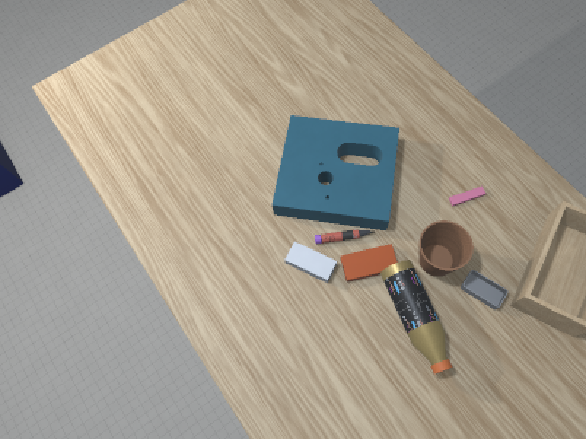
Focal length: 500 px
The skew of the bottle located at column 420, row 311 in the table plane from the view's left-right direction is 70°.
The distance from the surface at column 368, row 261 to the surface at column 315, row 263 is 89 millimetres.
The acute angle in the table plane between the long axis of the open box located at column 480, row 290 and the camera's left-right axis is 36°.
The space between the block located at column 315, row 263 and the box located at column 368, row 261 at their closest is 8 millimetres.
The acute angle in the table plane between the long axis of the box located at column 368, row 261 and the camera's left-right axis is 13°.
